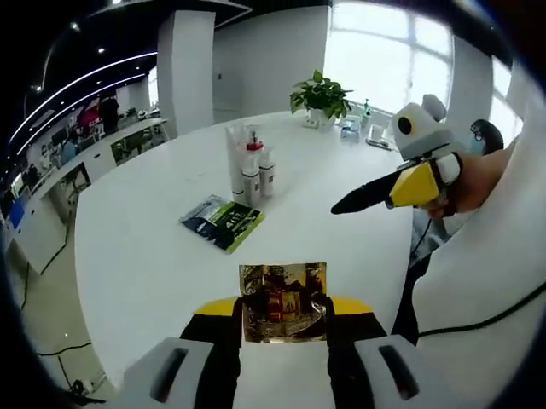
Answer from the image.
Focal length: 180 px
Prompt: For the surface at (238,261) and the surface at (363,108), whose distance to the camera is larger? Answer in a sentence.
Response: Ranking the surface at (238,261) and the surface at (363,108) by depth, the farther comes out as the surface at (363,108).

Prompt: Need to know if the gold foil packet near (283,288) is further from the camera than the round white table near (153,264). True or false?
Response: False

Prompt: hey which is further back, the potted plant near (320,92) or the surface at (331,217)
Answer in a sentence.
Response: Looking at the potted plant near (320,92) and the surface at (331,217), the one further back is the potted plant near (320,92).

